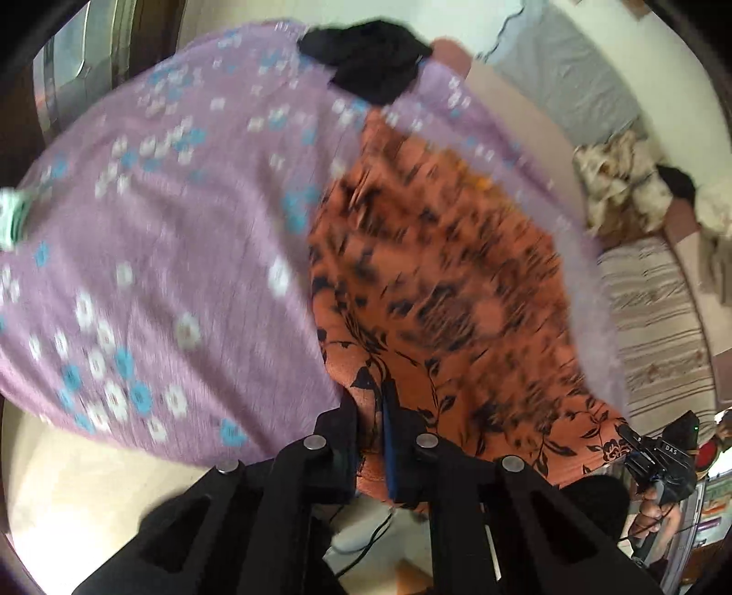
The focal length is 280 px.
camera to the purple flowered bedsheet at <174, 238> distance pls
20.1 centimetres

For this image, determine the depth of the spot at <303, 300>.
23.7 centimetres

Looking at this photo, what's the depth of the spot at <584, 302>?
53.8 centimetres

